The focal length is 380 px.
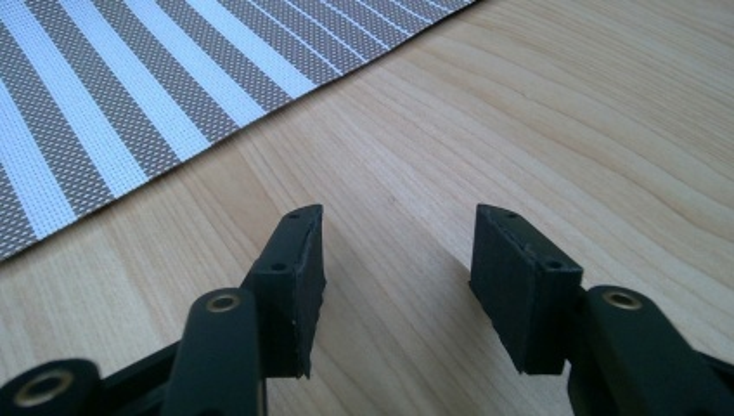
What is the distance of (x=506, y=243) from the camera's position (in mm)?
75

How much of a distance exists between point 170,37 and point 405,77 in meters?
0.107

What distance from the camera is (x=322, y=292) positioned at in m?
0.107

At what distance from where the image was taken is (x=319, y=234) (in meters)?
0.088

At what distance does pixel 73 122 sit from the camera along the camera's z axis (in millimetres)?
140

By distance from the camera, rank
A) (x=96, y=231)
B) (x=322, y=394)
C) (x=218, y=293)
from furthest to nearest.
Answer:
(x=96, y=231) → (x=322, y=394) → (x=218, y=293)

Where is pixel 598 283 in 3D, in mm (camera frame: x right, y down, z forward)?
(68, 22, 110)

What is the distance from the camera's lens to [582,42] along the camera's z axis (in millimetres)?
170

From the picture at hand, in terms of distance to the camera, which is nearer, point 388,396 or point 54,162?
point 388,396

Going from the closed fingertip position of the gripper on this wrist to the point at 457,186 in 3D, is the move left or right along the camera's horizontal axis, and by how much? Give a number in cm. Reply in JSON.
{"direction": "right", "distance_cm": 2.2}

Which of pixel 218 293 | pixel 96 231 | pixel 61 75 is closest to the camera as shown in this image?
pixel 218 293

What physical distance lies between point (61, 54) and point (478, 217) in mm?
185

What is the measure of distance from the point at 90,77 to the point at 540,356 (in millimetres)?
186

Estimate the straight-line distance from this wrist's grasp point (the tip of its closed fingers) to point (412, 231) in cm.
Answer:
0.8

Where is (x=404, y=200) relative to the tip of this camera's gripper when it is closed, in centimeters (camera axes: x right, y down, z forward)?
(0.4, -0.9, 1.2)

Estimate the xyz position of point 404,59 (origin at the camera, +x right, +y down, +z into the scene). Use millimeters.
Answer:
(16, -64, 162)

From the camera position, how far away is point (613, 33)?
17.3cm

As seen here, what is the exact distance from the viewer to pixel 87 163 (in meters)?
0.129

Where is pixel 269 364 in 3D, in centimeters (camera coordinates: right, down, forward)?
(-1.8, 2.9, 6.8)

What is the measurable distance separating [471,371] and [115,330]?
0.314ft

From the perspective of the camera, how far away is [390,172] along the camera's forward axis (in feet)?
0.427

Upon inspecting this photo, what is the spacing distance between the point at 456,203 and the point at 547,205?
0.100ft

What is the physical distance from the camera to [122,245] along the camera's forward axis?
11.5 centimetres

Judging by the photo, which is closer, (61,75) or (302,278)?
(302,278)

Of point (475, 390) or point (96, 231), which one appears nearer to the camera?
point (475, 390)

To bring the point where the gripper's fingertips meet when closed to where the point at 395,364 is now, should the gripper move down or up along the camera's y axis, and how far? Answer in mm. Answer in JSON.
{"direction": "down", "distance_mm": 34}

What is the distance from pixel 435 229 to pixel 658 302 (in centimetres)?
6.6
